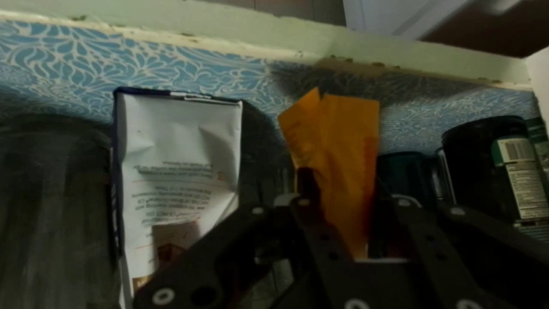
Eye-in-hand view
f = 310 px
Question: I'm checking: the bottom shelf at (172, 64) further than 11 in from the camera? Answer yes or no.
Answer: No

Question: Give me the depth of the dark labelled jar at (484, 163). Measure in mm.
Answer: Somewhere near 263 mm.

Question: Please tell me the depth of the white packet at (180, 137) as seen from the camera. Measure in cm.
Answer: I'd estimate 16.9 cm.

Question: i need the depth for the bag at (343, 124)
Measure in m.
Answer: It's about 0.148 m away.

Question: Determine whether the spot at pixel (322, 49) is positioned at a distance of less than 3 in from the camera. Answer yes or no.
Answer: No

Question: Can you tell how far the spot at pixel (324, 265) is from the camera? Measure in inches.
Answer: Approximately 3.3 in.

